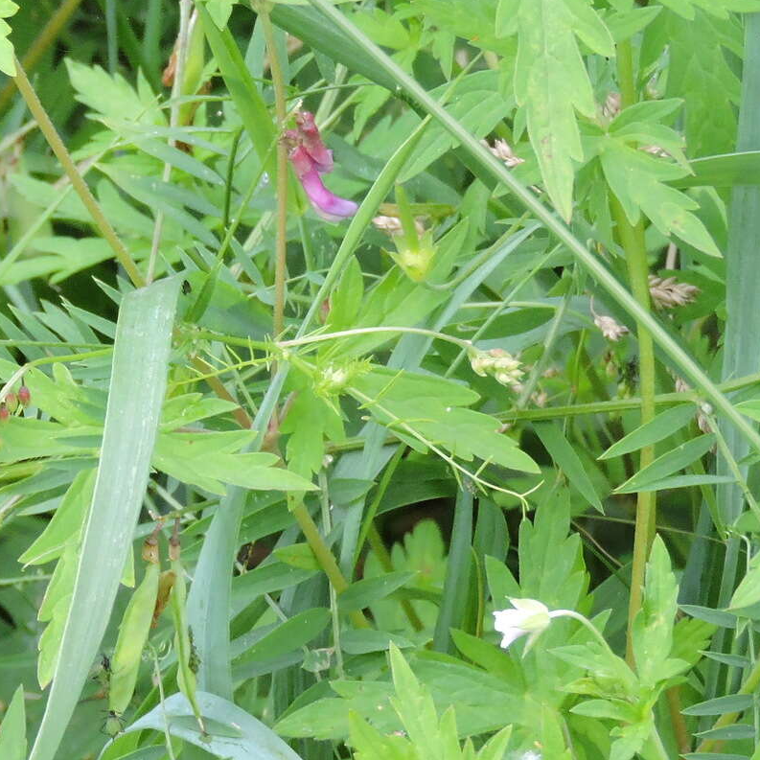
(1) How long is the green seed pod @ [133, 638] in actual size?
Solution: 29 millimetres
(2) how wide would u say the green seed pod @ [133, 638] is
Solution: 6 millimetres
